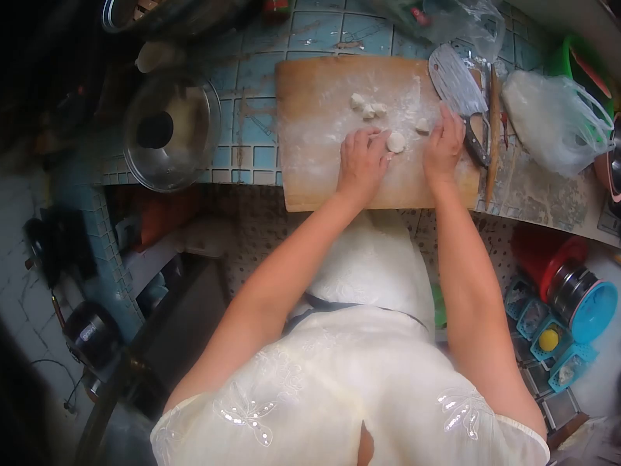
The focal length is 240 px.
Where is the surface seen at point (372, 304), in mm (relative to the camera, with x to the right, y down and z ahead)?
(99, 115, 365)

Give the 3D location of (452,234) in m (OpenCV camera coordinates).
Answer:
(0.207, 0.001, 0.305)

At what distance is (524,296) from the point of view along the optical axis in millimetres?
1194

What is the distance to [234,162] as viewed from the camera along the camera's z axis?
0.468 meters

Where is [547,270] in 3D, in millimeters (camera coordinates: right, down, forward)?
(1321, 203, 827)

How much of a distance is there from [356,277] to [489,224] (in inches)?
51.12

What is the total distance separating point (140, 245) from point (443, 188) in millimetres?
1072

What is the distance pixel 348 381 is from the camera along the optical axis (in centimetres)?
17.6

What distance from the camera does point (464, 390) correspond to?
0.146 m

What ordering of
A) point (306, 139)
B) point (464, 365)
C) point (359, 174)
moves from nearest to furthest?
point (464, 365) → point (359, 174) → point (306, 139)

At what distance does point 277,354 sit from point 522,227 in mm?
1625

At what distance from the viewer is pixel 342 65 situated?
345mm

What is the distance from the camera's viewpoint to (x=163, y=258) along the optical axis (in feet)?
3.324

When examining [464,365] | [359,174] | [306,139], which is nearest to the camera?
[464,365]

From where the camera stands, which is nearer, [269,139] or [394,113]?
[394,113]

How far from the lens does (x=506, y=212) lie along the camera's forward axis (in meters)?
0.432

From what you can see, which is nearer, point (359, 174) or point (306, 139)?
point (359, 174)

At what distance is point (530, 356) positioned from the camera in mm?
864

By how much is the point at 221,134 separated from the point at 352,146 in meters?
0.277

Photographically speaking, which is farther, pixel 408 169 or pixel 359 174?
pixel 408 169

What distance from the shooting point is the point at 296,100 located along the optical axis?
1.250ft

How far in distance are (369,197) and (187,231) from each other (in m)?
1.061

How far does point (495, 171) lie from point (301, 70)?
44.0 centimetres
